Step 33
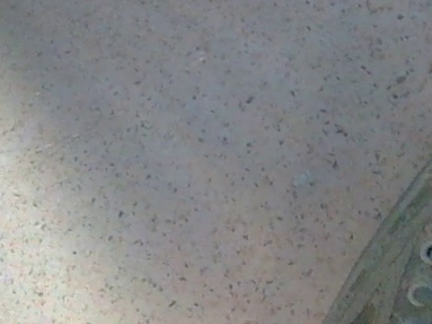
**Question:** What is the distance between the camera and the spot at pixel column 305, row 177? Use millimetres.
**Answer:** 265 millimetres

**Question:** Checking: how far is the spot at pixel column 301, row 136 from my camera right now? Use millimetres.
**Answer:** 277 millimetres

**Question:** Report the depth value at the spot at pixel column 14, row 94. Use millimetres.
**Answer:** 435 millimetres

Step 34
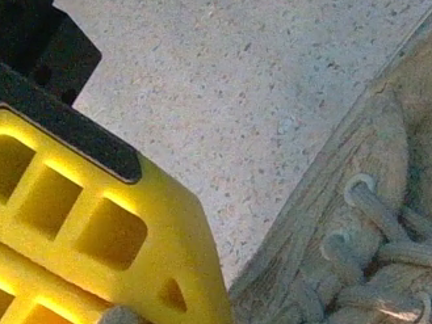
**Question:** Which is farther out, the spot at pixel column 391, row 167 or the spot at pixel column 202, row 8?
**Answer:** The spot at pixel column 202, row 8

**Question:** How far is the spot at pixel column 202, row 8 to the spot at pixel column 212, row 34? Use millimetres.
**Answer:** 31 millimetres

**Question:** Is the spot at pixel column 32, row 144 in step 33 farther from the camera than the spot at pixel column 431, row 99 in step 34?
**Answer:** Yes

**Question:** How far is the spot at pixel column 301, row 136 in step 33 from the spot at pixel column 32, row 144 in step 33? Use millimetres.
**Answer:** 219 millimetres

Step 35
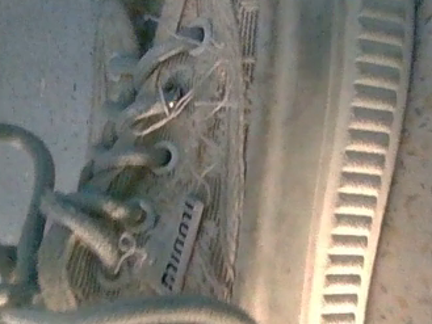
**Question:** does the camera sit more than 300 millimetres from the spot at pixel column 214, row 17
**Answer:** No

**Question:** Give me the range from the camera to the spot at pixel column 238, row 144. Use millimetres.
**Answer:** 113 millimetres

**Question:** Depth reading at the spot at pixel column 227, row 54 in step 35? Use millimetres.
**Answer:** 117 millimetres

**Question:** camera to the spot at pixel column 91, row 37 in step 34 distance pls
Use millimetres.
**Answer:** 442 millimetres

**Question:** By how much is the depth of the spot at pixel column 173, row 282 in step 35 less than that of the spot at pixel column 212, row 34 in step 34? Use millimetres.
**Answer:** 189 millimetres

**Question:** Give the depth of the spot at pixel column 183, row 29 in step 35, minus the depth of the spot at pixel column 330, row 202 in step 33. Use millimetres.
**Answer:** -124 millimetres

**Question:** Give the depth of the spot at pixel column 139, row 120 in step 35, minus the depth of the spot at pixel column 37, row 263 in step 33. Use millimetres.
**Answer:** -209 millimetres

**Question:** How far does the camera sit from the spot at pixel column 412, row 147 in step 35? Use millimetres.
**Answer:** 127 millimetres

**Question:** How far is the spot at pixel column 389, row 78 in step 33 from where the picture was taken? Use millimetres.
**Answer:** 266 millimetres

